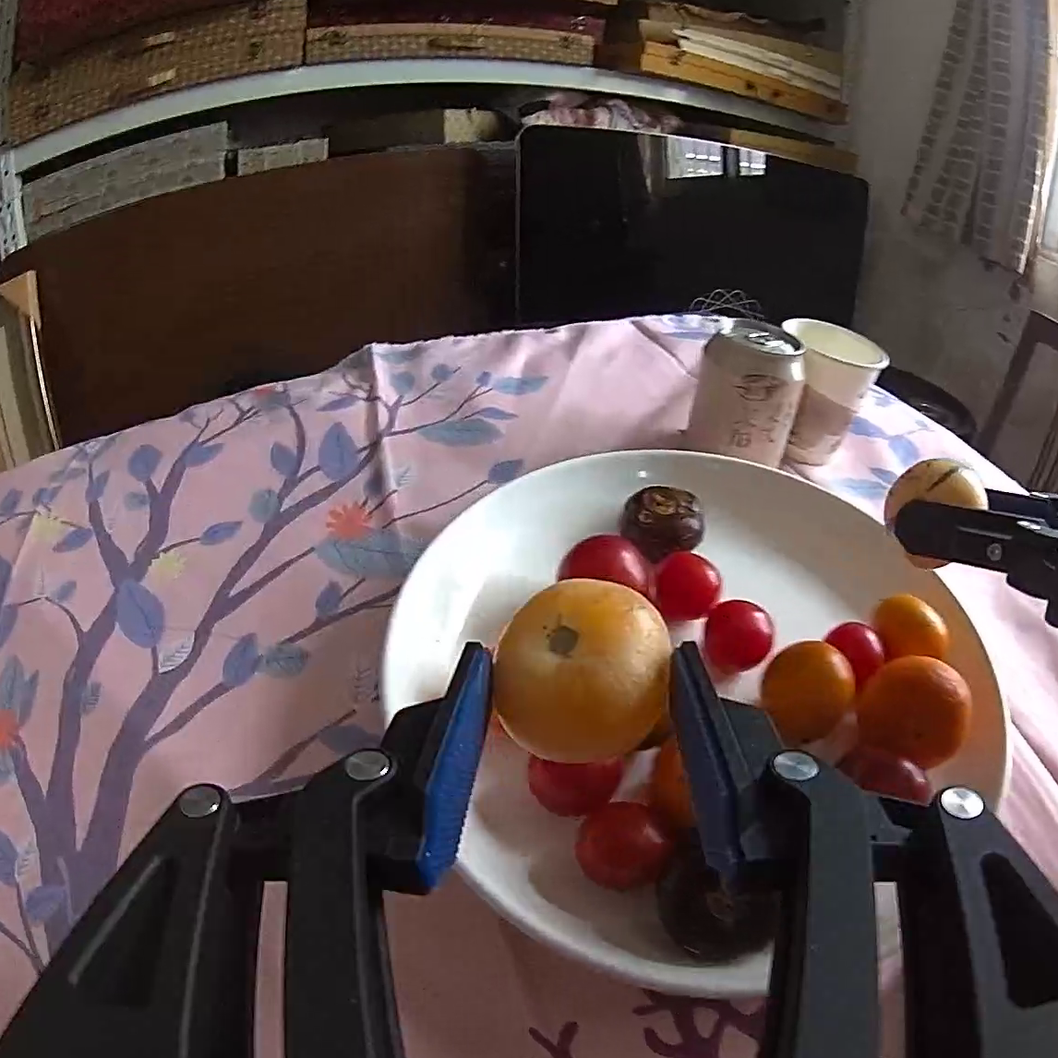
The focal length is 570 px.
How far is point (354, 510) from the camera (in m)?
0.293
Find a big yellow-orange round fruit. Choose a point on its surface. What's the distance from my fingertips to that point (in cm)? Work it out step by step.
Where the fingertips would meet: at (578, 668), depth ≈ 13.1 cm
Big yellow-orange round fruit: at (583, 688), depth ≈ 10.9 cm
Ahead = object depth - fingertip depth = 10.9 - 13.1 = -2.2 cm
Right of the fingertips ≈ 0.1 cm
Down from the fingertips ≈ -0.2 cm
Straight-line distance = √(ahead² + right² + down²) = √((-2.2)² + 0.1² + (-0.2)²) = 2.2 cm
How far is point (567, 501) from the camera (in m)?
0.278
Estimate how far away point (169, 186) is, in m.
0.630
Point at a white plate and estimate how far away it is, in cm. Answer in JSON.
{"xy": [477, 577], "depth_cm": 23.5}
